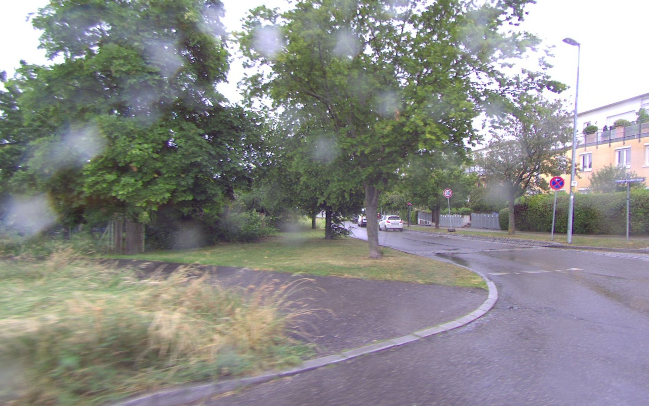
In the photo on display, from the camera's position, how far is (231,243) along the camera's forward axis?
16.2m

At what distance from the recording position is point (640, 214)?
58.4 ft

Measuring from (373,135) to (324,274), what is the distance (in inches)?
135

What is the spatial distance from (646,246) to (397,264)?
9.72 meters

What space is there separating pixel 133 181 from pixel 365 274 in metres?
8.29

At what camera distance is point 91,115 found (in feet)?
42.2

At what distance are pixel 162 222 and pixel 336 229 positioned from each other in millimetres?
8569

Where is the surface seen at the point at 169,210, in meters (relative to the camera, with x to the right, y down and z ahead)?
(-5.95, 0.27, 14.06)

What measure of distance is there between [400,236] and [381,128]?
89.5 feet

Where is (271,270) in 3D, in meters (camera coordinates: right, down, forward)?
(-1.27, 1.56, 8.66)

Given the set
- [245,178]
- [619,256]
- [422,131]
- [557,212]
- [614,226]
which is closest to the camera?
[422,131]

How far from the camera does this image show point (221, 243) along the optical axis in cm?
1617

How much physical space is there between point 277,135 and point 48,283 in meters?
12.0

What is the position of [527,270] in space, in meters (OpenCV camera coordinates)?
(5.20, 1.67, 9.18)

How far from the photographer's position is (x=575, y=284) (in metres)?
7.40

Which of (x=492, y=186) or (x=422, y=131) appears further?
(x=492, y=186)

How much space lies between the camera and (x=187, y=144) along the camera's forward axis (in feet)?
42.3

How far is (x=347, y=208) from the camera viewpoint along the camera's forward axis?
18163mm

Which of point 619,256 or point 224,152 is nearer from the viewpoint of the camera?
point 619,256

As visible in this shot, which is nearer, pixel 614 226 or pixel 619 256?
pixel 619 256

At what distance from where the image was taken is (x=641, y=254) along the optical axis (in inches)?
450

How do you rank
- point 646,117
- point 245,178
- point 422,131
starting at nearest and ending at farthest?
point 422,131 → point 245,178 → point 646,117

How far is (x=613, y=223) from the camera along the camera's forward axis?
18.8 m
